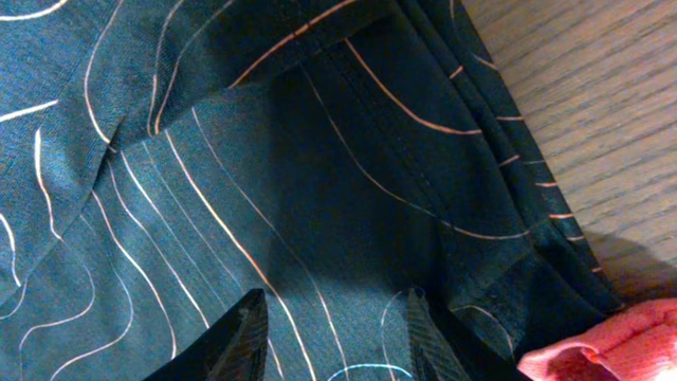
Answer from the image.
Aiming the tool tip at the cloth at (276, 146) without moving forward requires two centimetres to the left and four centimetres up.
